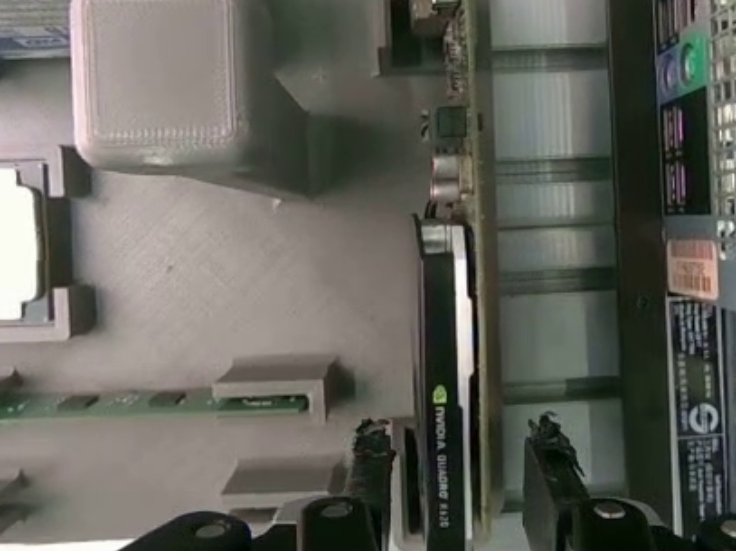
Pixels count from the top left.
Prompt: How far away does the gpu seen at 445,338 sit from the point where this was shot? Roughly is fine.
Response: 0.17 m

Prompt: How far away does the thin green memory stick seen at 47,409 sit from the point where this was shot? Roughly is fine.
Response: 0.24 m

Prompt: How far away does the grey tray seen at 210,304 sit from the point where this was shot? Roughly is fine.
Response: 0.25 m

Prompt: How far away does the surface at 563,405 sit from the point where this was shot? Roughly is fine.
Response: 0.26 m

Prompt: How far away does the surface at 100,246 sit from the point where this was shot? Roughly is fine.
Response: 0.25 m

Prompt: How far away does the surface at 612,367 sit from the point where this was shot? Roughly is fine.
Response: 0.25 m

